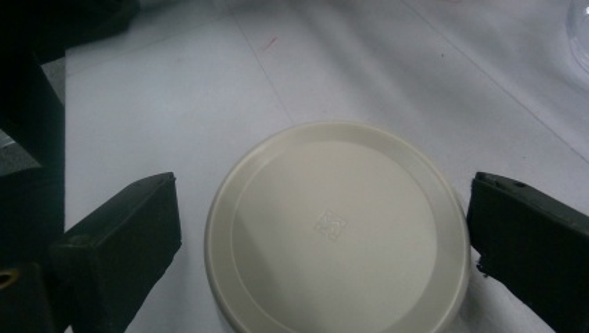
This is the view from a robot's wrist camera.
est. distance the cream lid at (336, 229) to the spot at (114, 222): 52 mm
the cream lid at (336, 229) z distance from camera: 81 mm
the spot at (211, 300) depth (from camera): 105 mm
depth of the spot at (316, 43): 165 mm
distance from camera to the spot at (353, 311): 71 mm
